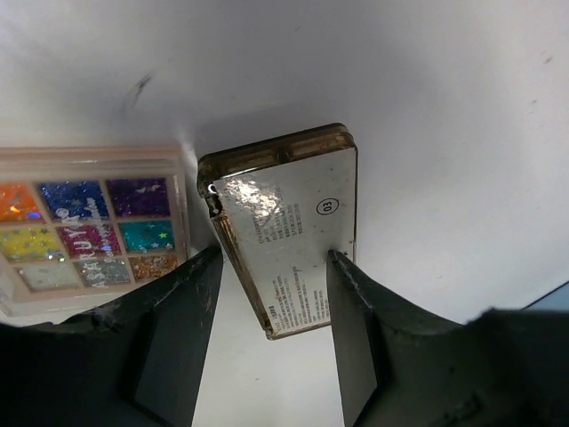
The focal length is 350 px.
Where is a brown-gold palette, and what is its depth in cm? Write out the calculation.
Pixel: (289, 223)
Endpoints: (226, 250), (356, 219)
Span in the image = sqrt((356 - 226)^2 + (250 - 219)^2) = 134 px
Actual span: about 5.0 cm
Depth = focal length * actual span / span in the image = 350 * 5.0 / 134 = 13.1 cm
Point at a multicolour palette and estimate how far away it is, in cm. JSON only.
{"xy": [84, 227], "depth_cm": 11.7}
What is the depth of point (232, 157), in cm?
10.9
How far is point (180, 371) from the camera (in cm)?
9.8
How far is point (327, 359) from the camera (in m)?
0.28
